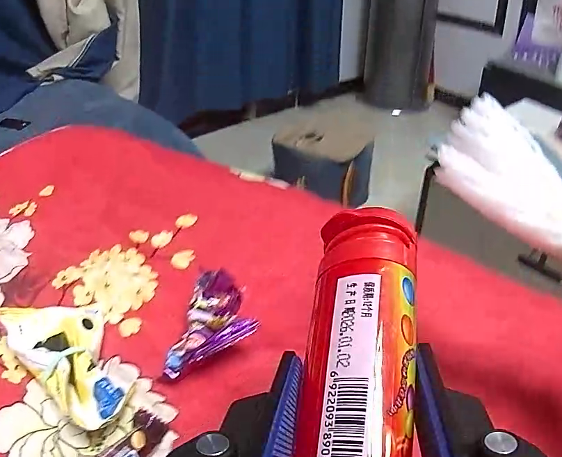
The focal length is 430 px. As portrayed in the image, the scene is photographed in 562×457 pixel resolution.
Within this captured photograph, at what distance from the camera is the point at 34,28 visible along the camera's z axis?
1208mm

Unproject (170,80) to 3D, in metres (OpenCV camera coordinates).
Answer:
(-0.492, -0.637, 1.736)

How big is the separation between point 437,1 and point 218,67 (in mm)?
1237

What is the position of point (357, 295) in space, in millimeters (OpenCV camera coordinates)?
(20, 17, 108)

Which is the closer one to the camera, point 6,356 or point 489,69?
point 6,356

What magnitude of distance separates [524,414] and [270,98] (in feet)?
6.87

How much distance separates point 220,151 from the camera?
1857 mm

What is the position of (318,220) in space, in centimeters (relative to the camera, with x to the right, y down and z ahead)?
(3.1, -0.7, 34.9)

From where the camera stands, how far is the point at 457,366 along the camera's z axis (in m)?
0.22

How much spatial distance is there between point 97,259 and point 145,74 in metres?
1.59

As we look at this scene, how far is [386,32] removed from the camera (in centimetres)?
210.3

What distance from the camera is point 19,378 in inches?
8.70

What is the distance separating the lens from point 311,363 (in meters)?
0.10

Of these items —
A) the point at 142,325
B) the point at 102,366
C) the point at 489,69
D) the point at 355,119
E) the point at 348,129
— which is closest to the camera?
the point at 102,366

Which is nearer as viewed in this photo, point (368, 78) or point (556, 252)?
point (556, 252)

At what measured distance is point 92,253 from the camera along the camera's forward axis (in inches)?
12.59

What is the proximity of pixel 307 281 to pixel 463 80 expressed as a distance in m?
2.41

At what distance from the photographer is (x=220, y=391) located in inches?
8.75

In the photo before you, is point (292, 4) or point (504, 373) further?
point (292, 4)

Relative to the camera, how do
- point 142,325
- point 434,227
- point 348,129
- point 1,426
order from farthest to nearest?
1. point 348,129
2. point 434,227
3. point 142,325
4. point 1,426

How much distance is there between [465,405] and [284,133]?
54.41 inches

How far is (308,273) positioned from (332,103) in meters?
2.21

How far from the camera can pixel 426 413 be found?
8.4 centimetres
